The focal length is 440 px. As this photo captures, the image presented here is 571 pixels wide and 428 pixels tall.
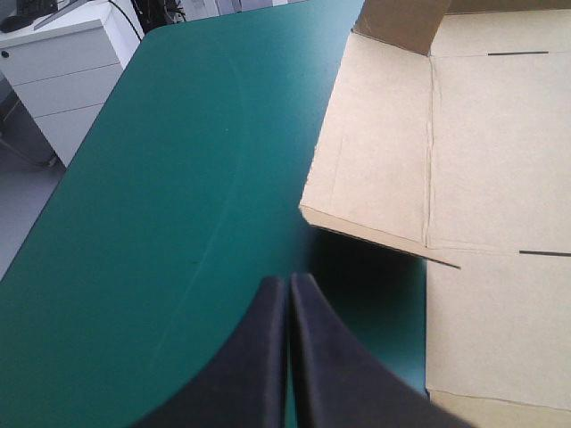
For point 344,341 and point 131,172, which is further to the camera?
point 131,172

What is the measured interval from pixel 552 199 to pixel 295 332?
0.304 m

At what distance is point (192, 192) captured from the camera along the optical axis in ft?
1.340

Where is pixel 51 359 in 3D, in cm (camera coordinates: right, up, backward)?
(-16.0, -11.7, -31.0)

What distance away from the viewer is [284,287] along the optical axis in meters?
0.108

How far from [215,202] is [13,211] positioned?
71.10 inches

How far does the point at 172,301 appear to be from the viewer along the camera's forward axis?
1.068 ft

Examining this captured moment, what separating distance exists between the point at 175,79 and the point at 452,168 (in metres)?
0.373

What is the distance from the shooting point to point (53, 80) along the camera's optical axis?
1.575m

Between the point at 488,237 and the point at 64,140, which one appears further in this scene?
the point at 64,140

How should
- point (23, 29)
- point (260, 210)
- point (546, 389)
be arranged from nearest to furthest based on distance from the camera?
1. point (546, 389)
2. point (260, 210)
3. point (23, 29)

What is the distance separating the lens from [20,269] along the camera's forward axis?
381 mm

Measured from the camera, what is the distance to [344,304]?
0.297 m

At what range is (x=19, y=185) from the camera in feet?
6.486

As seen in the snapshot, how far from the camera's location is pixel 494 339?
0.860ft

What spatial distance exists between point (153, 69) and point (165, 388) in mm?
454

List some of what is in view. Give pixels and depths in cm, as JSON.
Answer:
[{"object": "box", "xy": [483, 144], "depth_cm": 37.8}]

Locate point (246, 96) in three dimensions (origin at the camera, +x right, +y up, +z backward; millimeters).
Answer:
(-41, 111, -512)
